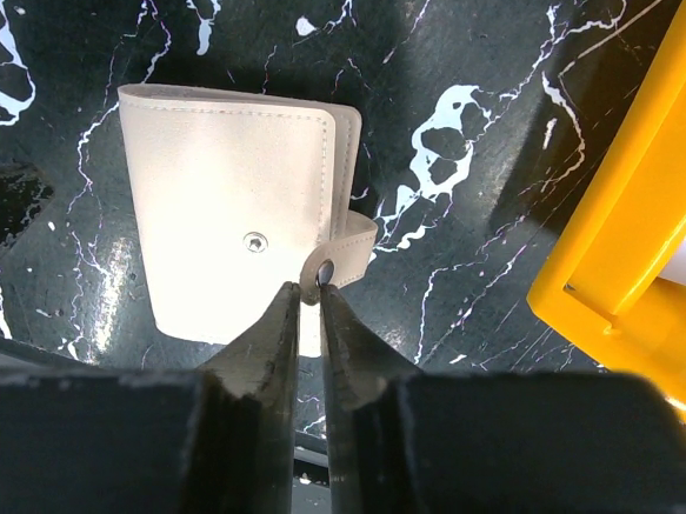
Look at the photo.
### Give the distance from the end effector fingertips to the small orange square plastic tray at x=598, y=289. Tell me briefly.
That's about 0.092m.

